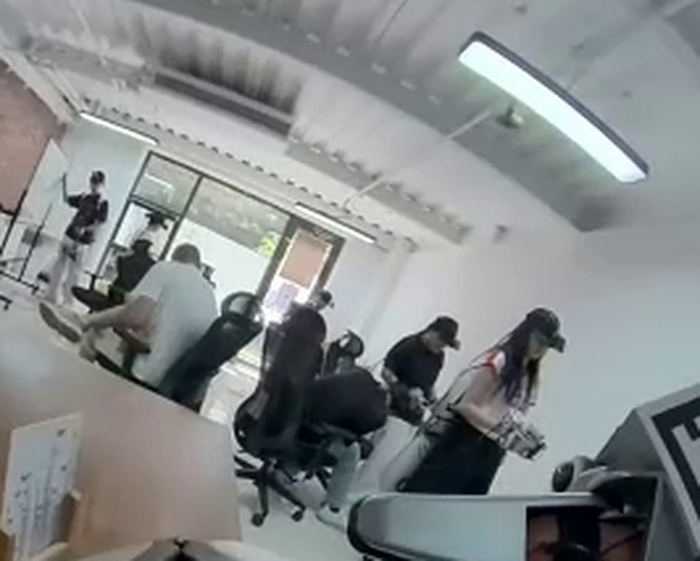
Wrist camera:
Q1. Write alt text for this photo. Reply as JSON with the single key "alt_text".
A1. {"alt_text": "Tilted view of a bright white room where several people sit or stand near black office chairs and a table"}

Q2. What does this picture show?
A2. It shows a tilted view of a white-walled room with several people, some wearing dark caps, around black office chairs, with large windows at the back.

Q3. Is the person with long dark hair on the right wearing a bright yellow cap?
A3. No, the cap that person is wearing is dark.

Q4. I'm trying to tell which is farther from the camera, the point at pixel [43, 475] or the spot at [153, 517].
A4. The spot at [153, 517].

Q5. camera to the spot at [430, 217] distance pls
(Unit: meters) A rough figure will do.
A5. About 5.6 meters.

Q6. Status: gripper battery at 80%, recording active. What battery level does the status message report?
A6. The gripper battery is at 80%.

